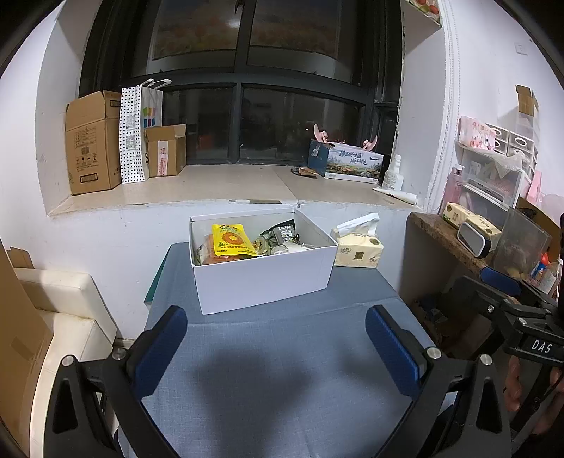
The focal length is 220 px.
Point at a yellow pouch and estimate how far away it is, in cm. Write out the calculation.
Pixel: (230, 237)
Endpoints: (213, 240), (249, 240)
Size in pixels = 249 − 213 = 36 px
Physical size ≈ 8.0 cm
Distance from the camera = focal length × physical size ÷ size in pixels = 220 × 8.0 ÷ 36 = 48.9 cm
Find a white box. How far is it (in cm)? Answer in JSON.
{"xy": [233, 285], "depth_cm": 37.9}
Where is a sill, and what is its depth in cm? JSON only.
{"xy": [253, 183], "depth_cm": 72.9}
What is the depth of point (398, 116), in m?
0.779
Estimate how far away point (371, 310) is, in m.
0.104
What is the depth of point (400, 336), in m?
0.079
